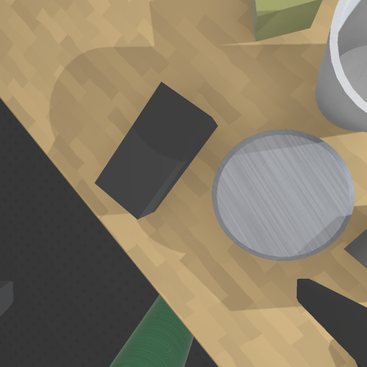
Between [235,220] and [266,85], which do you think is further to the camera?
[266,85]

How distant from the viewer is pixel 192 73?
0.23 m

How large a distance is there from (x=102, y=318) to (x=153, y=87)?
43.26 inches

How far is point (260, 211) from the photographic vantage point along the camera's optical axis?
0.610 ft

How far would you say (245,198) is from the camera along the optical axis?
18.7cm

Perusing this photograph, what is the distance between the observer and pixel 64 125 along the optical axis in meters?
0.25

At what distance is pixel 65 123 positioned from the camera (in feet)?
0.83

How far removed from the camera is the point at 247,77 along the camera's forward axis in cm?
21.7

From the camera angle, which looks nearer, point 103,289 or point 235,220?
point 235,220

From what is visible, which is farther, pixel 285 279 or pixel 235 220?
pixel 285 279

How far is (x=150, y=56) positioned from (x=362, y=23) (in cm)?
14.5

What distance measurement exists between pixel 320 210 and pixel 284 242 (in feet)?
0.10

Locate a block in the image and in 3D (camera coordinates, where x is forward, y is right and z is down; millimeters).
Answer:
(155, 152), at (194, -19, -22)

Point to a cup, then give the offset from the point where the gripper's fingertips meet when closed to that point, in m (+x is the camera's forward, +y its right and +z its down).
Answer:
(365, 67), offset (0.089, 0.130, -0.117)

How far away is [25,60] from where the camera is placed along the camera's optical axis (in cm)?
25.9

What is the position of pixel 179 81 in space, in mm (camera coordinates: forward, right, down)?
(228, -4, -82)

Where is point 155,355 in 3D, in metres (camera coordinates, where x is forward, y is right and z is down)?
(0.356, -0.036, 0.218)

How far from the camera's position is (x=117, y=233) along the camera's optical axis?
0.25 metres

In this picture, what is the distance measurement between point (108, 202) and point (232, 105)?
13.2 cm

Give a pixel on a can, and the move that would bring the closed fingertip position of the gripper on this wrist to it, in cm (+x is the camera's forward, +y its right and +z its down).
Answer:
(282,195), offset (7.4, 7.3, -3.3)
